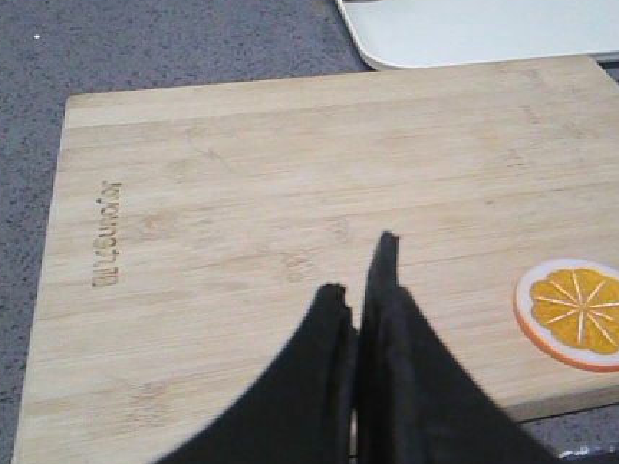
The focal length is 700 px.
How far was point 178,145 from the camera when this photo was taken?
376 mm

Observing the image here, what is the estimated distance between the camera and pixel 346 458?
0.312 ft

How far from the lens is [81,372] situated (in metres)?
0.273

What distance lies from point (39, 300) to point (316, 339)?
0.225 metres

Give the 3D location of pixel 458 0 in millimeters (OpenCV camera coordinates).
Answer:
(119, -185, 545)

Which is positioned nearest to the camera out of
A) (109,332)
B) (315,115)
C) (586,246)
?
(109,332)

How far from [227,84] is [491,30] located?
0.697 feet

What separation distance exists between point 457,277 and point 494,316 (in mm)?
25

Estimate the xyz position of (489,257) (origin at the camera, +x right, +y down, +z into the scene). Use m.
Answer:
(0.081, 0.012, 0.315)

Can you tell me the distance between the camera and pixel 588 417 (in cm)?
27.2

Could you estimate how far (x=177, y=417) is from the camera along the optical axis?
10.22 inches

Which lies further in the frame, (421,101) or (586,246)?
(421,101)

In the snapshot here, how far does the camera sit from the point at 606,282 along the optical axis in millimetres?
299

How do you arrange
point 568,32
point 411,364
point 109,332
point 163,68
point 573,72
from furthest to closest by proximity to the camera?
point 568,32
point 163,68
point 573,72
point 109,332
point 411,364

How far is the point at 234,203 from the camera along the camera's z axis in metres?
0.342

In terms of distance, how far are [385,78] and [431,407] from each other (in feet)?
1.201

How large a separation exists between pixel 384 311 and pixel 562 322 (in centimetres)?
19.6

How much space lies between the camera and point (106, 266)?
312 mm

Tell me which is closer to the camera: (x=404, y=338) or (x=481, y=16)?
(x=404, y=338)

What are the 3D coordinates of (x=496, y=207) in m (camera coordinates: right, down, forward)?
(0.092, -0.012, 0.340)

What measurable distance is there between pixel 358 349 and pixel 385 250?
0.020 metres

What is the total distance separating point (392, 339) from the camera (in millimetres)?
101

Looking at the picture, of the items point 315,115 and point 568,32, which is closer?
point 315,115
